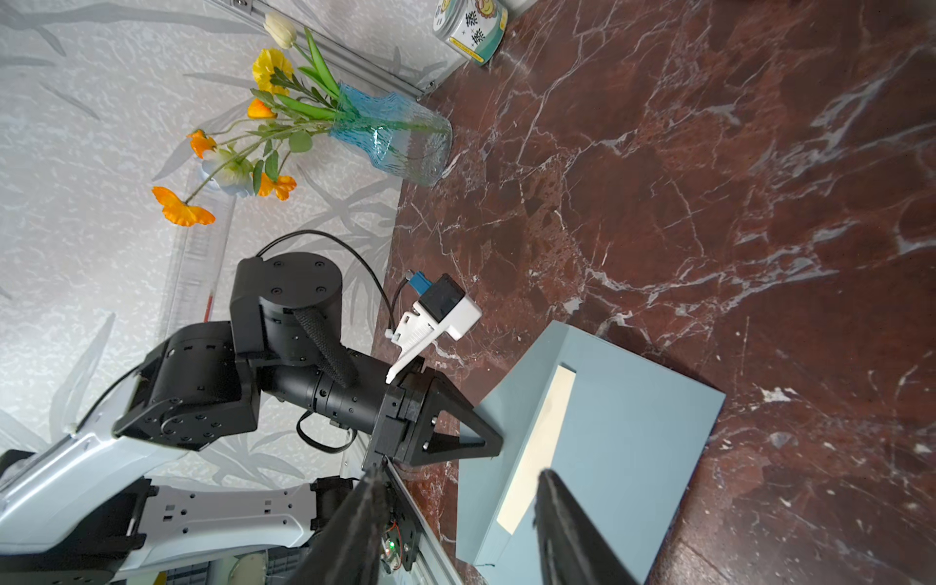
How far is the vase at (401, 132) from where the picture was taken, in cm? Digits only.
55.5
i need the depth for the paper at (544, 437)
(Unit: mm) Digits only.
272
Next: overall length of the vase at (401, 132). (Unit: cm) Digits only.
19.4
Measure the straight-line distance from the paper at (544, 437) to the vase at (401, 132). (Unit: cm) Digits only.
49.1
